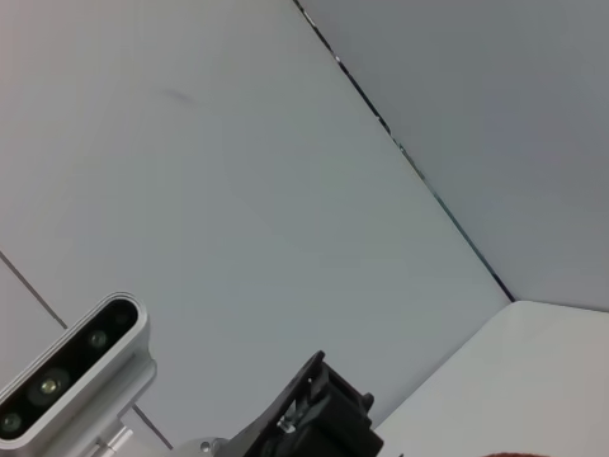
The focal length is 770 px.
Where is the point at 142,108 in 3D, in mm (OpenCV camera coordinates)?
(-175, -130, 838)

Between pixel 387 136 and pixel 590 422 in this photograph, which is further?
pixel 387 136

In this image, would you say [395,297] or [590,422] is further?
[395,297]

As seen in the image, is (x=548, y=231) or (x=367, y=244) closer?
(x=548, y=231)

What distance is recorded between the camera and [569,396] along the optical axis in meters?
0.679

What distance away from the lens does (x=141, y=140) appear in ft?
2.753

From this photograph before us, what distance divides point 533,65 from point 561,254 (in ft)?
0.736

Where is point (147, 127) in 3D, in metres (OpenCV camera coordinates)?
(-0.170, -0.110, 0.840)

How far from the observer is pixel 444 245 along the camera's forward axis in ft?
3.099

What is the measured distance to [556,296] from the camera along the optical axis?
0.833m

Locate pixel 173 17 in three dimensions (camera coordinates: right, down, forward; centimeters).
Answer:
(-14.3, -23.1, 84.5)

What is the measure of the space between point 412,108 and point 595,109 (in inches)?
10.83

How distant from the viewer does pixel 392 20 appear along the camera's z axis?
0.775 metres

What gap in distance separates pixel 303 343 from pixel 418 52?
0.355 meters

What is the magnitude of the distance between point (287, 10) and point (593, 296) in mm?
458

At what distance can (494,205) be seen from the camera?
82.7 cm

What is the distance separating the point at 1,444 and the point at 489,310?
73.6 cm

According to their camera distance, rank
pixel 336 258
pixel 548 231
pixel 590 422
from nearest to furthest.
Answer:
pixel 590 422 < pixel 548 231 < pixel 336 258

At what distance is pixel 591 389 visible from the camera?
667 mm

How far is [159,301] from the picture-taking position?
2.786 feet

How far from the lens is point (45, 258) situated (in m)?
0.816

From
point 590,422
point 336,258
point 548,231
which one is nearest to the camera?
point 590,422

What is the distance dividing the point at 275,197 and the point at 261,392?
22.4 centimetres
